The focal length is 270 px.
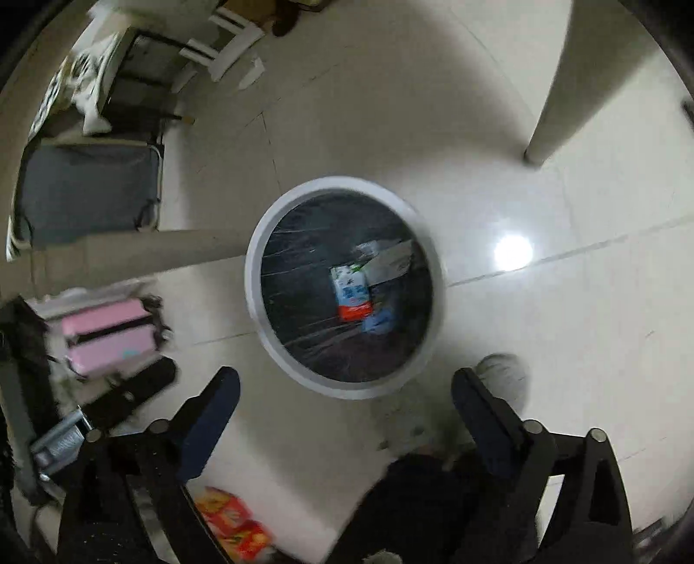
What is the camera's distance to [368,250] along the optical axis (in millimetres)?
437

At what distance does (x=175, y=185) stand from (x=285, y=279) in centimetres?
72.1

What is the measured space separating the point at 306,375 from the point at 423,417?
29.9cm

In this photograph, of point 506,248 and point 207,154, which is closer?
point 506,248

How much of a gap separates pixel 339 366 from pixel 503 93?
551 millimetres

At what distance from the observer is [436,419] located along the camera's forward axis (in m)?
0.480

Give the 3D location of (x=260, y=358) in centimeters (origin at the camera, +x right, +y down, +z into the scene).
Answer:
(-21.3, 16.3, 66.1)

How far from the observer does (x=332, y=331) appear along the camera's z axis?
1.404ft

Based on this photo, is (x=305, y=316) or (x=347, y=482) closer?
(x=305, y=316)

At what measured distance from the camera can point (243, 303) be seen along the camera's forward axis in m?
0.654

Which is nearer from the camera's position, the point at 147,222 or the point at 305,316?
the point at 305,316

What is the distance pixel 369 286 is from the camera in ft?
1.475

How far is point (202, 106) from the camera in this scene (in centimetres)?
64.8

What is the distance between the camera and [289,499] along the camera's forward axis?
76.0cm

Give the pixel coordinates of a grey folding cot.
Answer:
[87, 191]

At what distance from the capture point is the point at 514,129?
32.7 cm

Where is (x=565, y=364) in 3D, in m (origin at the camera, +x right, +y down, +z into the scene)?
(0.408, 0.126, 0.352)

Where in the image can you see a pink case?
[109, 339]

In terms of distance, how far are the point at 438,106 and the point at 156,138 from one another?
3.858 ft
